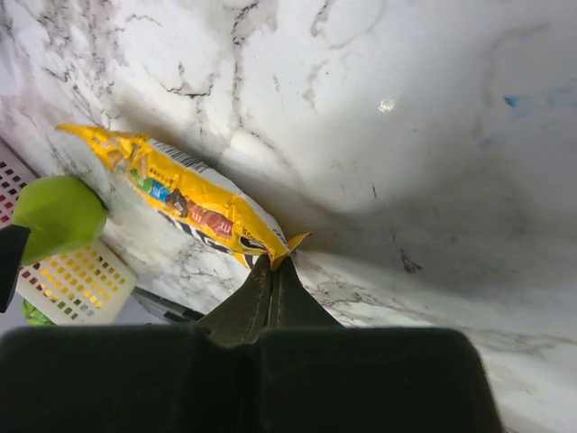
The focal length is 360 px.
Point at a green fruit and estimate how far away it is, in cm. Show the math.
Position in the image: (63, 212)
Endpoints: (46, 178), (68, 251)
Apparent span = sqrt((68 - 46)**2 + (251 - 178)**2) = 76 px
Actual span ~ 6.7 cm
Distance from the camera = focal length * actual span / apparent span = 360 * 6.7 / 76 = 31.7 cm
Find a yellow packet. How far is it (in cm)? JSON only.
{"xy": [191, 194], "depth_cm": 14.2}
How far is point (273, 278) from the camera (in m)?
0.12
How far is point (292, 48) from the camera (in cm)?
8.9
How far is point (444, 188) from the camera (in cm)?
8.9
